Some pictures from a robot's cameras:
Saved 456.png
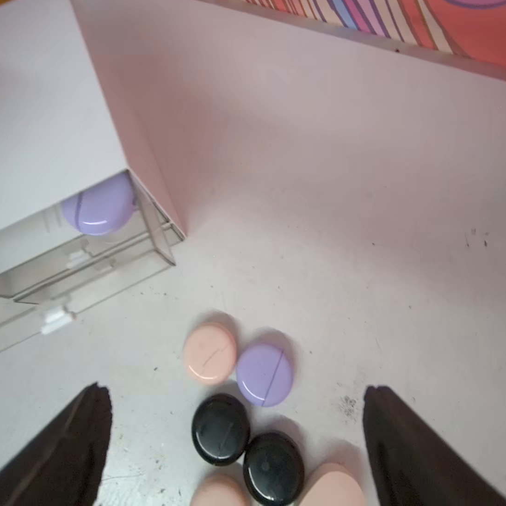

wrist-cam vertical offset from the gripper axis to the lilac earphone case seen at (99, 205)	0.009 metres up.
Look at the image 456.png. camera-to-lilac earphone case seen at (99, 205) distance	0.204 metres.
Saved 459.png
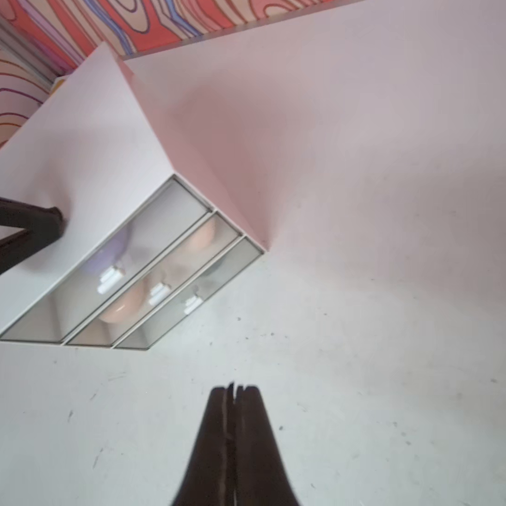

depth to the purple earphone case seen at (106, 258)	0.208 metres.
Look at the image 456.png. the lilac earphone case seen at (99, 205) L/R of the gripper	Left.
